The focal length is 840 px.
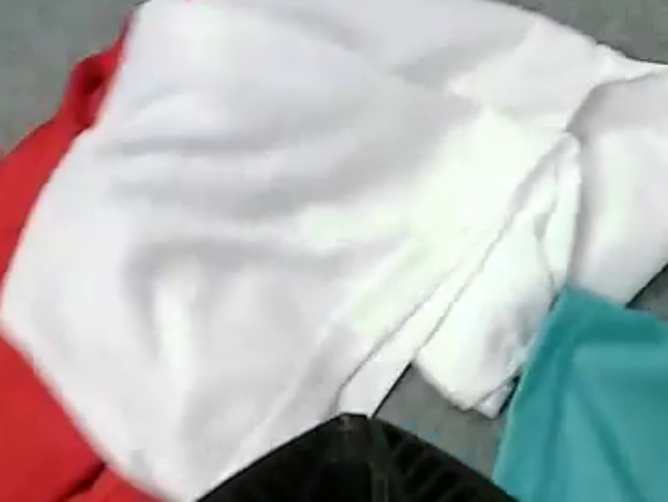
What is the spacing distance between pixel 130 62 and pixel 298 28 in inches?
2.38

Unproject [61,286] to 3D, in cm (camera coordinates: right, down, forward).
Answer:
(-9.1, 1.2, 29.0)

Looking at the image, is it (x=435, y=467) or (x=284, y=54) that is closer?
(x=435, y=467)

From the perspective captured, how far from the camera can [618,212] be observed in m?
0.294

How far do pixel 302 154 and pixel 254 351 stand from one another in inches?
2.82

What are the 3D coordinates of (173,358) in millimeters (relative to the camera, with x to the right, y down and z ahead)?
(-53, 36, 285)

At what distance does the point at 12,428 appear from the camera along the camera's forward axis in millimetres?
288

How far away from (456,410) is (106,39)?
0.627 ft

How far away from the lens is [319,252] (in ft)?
0.982

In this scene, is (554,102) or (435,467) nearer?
(435,467)

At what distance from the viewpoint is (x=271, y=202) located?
0.989 feet

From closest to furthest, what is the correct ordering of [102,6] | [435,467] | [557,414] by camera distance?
[435,467] → [557,414] → [102,6]

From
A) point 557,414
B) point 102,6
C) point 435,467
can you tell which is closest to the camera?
point 435,467

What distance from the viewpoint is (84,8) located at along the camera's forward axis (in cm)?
33.3

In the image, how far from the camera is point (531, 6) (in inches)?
12.44

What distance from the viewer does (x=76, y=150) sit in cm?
29.5

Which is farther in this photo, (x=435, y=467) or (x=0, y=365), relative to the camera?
(x=0, y=365)

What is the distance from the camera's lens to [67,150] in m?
0.299

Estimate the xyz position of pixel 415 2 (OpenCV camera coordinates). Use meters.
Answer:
(0.030, -0.091, 0.309)

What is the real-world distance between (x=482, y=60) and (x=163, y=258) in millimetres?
134

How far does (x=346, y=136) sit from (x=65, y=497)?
0.152 m

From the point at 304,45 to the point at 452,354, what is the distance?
12.4 cm

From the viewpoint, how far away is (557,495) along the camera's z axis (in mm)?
282
